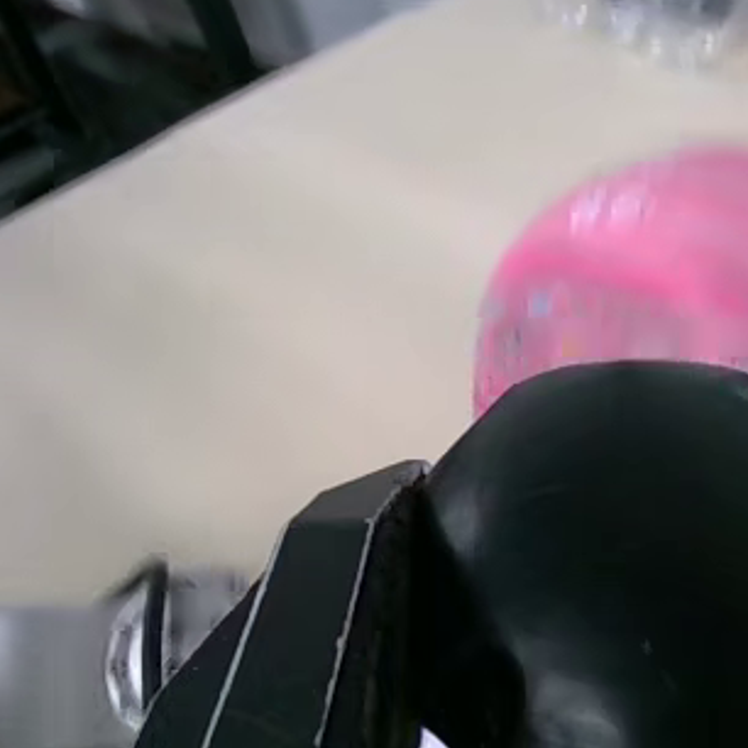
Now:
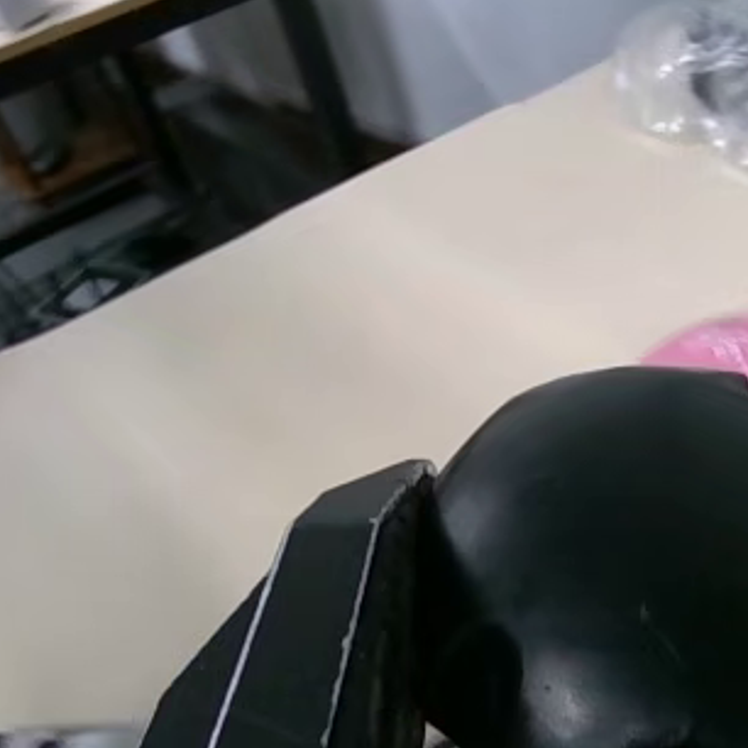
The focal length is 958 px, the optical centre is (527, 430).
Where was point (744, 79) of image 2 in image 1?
out of view
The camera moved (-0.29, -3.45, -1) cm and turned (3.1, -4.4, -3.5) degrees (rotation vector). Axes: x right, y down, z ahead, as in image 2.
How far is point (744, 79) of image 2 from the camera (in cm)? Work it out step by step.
In image 1: out of view, so can't triangulate
Estimated depth ≈ 73.1 cm
